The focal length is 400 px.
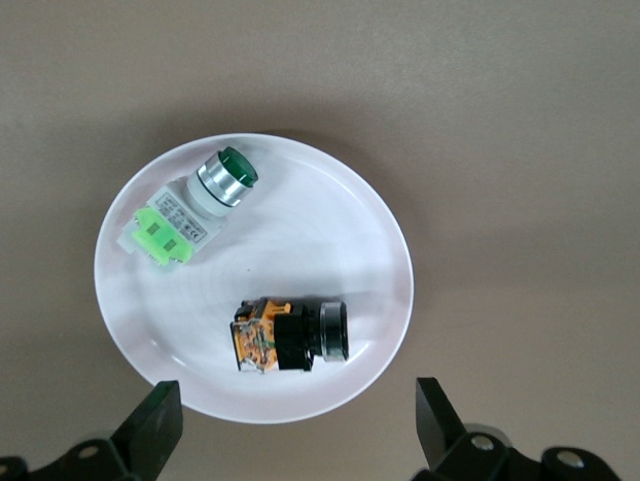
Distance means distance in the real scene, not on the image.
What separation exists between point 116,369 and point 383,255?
0.20m

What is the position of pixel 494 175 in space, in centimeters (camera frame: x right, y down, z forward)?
(10.0, -3.7, 22.7)

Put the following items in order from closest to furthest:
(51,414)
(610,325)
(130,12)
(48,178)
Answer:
(130,12) < (48,178) < (610,325) < (51,414)

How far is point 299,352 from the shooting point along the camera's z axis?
0.756 feet

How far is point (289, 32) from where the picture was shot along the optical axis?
0.20 meters

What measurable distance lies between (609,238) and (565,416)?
5.31 inches

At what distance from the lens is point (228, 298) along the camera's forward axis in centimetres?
25.5

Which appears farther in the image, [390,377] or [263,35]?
[390,377]

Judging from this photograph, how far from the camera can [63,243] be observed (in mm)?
245

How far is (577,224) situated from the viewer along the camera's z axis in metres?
0.23

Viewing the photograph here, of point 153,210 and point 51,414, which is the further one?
point 51,414

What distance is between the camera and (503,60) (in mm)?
207

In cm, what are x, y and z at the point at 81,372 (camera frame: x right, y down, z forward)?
(-16.5, 9.2, 27.6)

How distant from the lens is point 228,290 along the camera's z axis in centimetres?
25.3

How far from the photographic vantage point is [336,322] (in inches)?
9.03

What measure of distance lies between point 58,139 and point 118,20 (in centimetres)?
7.5

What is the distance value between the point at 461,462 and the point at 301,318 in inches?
5.67

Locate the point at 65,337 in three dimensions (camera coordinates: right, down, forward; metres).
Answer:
(-0.171, 0.065, 0.267)

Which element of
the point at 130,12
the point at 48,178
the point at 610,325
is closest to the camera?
the point at 130,12

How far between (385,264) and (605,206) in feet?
0.44

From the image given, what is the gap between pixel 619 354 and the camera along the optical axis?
264 millimetres

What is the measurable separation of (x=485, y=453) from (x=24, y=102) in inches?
10.61

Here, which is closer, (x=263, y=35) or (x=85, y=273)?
(x=263, y=35)
